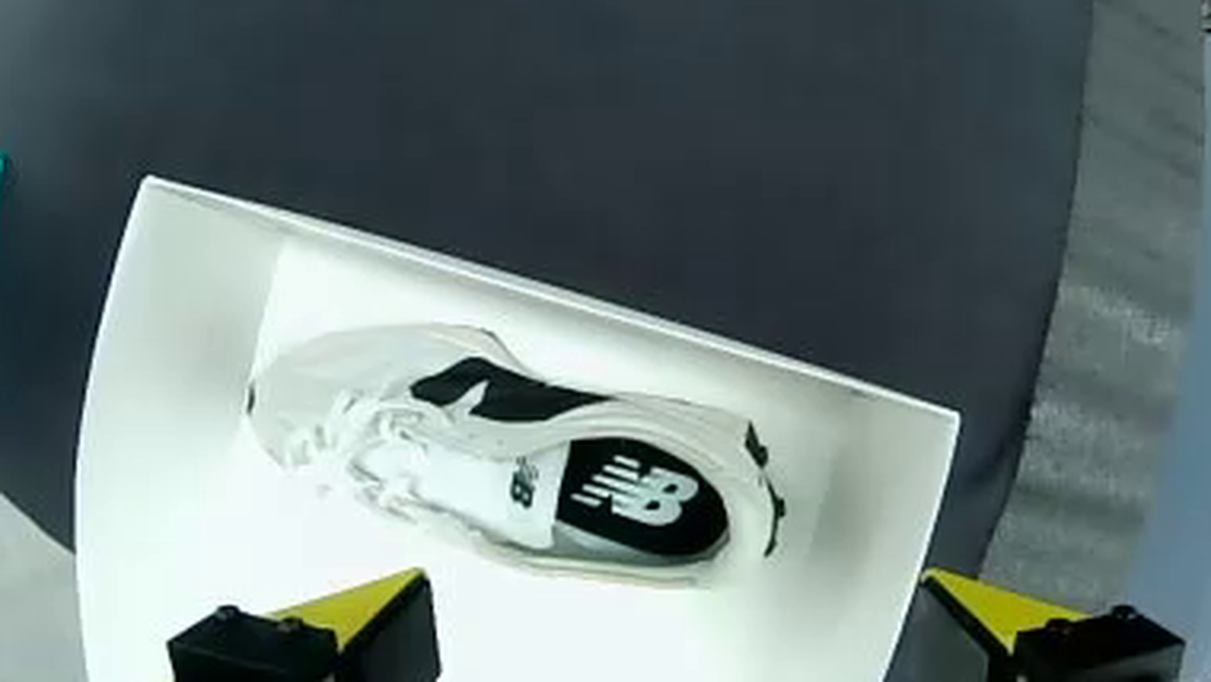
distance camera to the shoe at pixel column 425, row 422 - 290mm.
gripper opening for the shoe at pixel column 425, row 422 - 84mm.
